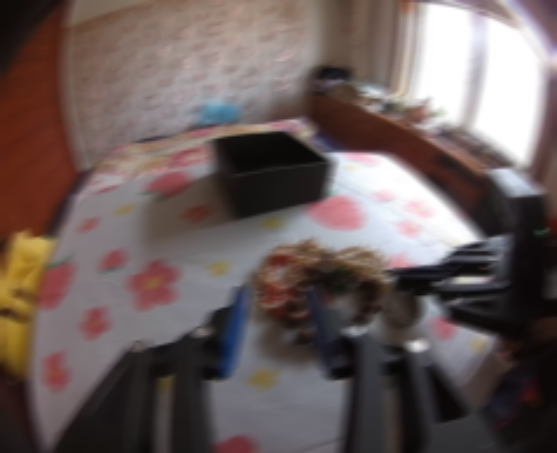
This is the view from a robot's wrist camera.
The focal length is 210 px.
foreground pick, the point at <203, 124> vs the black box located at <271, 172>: black box located at <271, 172>
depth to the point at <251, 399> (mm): 114
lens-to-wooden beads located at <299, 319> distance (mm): 149
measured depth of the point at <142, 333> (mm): 136
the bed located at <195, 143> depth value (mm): 1101
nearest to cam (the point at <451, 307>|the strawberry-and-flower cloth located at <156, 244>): point at <451, 307>
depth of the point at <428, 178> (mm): 1098
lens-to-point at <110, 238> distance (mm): 203
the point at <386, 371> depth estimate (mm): 60
